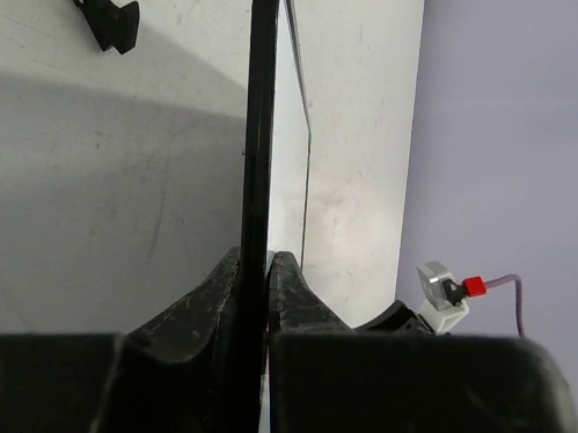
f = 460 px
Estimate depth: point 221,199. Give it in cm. 40
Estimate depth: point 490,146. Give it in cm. 83
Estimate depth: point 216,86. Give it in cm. 38
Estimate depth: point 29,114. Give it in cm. 25
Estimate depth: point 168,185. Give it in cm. 34
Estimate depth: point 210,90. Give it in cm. 37
